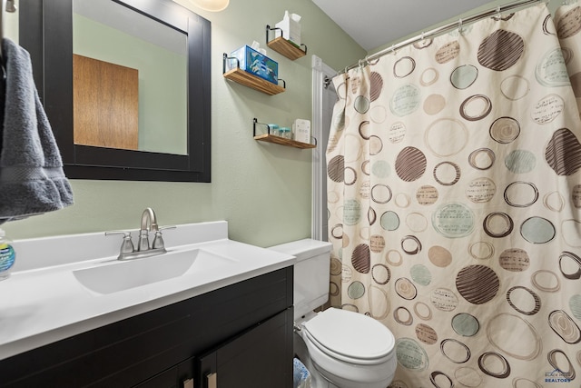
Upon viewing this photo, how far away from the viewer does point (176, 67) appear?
42.3 inches

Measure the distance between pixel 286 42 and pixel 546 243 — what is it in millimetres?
1585

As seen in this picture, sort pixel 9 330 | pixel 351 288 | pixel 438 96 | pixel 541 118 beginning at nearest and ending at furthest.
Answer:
1. pixel 9 330
2. pixel 541 118
3. pixel 438 96
4. pixel 351 288

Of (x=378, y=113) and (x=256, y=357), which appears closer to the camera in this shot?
(x=256, y=357)

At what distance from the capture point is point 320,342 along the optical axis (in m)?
1.14

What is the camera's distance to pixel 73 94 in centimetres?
83

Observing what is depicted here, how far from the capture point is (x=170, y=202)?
3.47 ft

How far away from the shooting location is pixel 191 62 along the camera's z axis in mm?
1098

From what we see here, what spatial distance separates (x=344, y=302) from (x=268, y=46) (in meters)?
1.65

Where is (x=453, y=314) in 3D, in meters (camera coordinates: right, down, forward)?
(0.83, 0.62, 1.27)

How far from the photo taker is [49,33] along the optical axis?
78cm

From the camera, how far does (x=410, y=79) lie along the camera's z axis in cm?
138

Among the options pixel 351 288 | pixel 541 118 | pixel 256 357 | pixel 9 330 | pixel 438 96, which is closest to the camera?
pixel 9 330

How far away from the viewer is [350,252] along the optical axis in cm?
163

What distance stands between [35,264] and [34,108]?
1.83ft

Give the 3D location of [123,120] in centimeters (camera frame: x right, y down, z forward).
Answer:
(-63, -28, 94)

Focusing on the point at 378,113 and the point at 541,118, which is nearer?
the point at 541,118

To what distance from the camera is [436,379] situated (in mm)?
1321

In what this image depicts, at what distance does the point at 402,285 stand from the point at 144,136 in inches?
59.2

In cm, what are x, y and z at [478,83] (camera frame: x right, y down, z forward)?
(91, -53, 119)

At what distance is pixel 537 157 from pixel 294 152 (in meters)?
1.18

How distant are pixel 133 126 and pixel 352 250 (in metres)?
1.37

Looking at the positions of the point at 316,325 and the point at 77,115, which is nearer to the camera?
the point at 77,115
